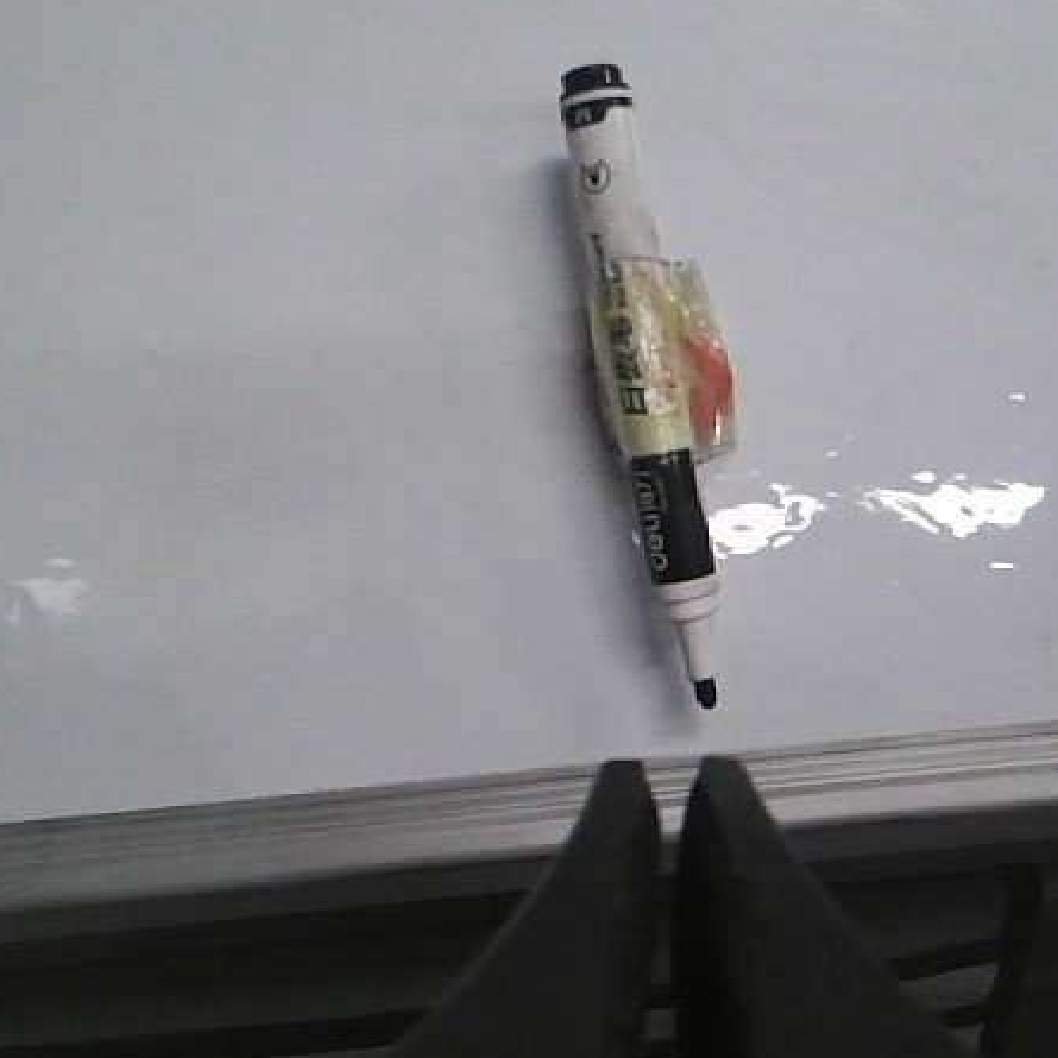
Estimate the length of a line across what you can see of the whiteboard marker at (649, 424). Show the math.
Actual size ≈ 13.5 cm
Edge pixels: (583, 66), (702, 704)
Size in pixels = √((702 - 583)² + (704 - 66)²) = 649 px
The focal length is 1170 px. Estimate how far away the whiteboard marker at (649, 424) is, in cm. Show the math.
Depth = focal length × actual size / size in pixels = 1170 × 13.5 / 649 = 24.3 cm
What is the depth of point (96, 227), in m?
0.255
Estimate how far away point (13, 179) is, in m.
0.253
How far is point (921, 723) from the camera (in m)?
0.277
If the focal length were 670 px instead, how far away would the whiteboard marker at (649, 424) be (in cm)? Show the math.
Depth = focal length × actual size / size in pixels = 670 × 13.5 / 649 = 13.9 cm
